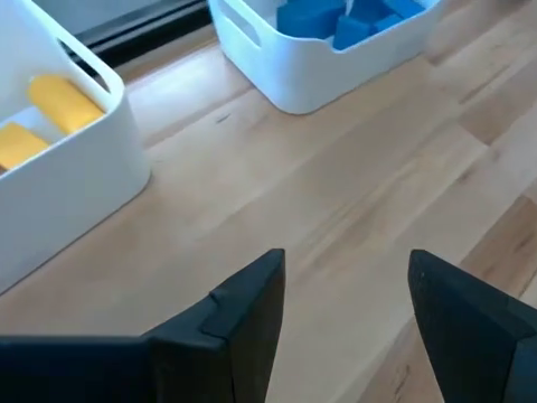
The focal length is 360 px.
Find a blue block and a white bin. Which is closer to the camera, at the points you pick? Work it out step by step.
Blue block: at (307, 17), depth ≈ 32.7 cm
White bin: at (303, 73), depth ≈ 26.8 cm
Comparison: 26.8 < 32.7
Closer: white bin
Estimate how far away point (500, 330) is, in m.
0.064
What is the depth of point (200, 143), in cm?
28.8
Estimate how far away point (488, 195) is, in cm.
28.9
